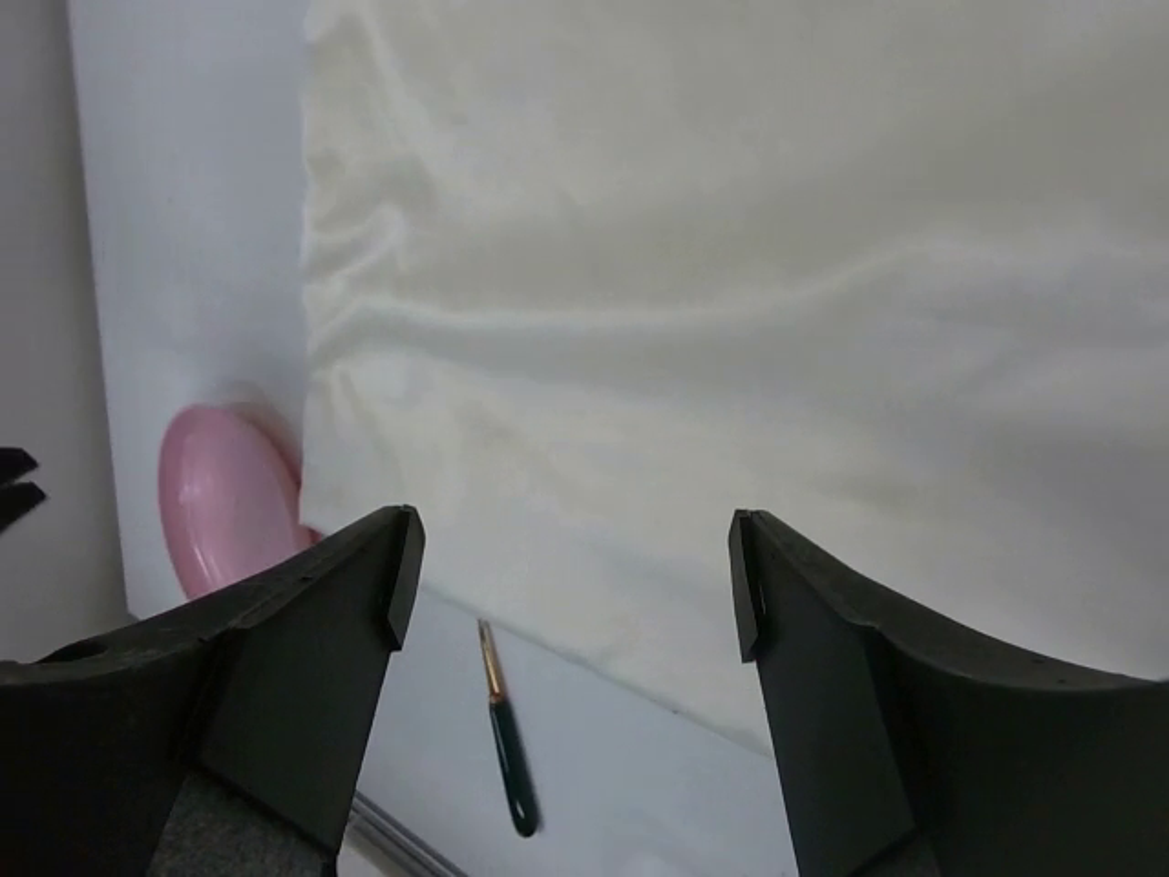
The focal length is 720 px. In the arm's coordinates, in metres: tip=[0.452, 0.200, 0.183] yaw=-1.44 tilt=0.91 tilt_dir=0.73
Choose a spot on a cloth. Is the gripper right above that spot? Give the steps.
Cloth: pixel (660, 265)
Going straight down, the gripper lands at: (832, 430)
Gap right in the image ≈ -0.075 m
Gap up in the image ≈ 0.064 m
Image right, in the arm's axes = (cos(yaw), sin(yaw)) = (cos(-1.44), sin(-1.44)) = (0.130, -0.991)
Image up, in the arm's axes = (-sin(yaw), cos(yaw)) = (0.991, 0.130)
Move = gap right × image right + gap up × image up = -0.075 × (0.130, -0.991) + 0.064 × (0.991, 0.130) = (0.054, 0.083) m
New position = tip + move = (0.452, 0.200) + (0.054, 0.083) = (0.506, 0.283) m
Length of the move = √(0.054² + 0.083²) = 0.099 m
Lined up (within 0.02 m)? 0.099 ≥ 0.02, so no
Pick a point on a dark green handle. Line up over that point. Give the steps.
Dark green handle: pixel (517, 784)
Going straight down, the gripper lands at: (832, 430)
Gap right in the image ≈ -0.171 m
Gap up in the image ≈ -0.225 m
Image right, in the arm's axes = (cos(yaw), sin(yaw)) = (cos(-1.44), sin(-1.44)) = (0.130, -0.991)
Image up, in the arm's axes = (-sin(yaw), cos(yaw)) = (0.991, 0.130)
Move = gap right × image right + gap up × image up = -0.171 × (0.130, -0.991) + (-0.225) × (0.991, 0.130) = (-0.245, 0.140) m
New position = tip + move = (0.452, 0.200) + (-0.245, 0.140) = (0.207, 0.340) m
Length of the move = √((-0.245)² + 0.140²) = 0.282 m
Already lined up (within 0.02 m)? 0.282 ≥ 0.02, so no
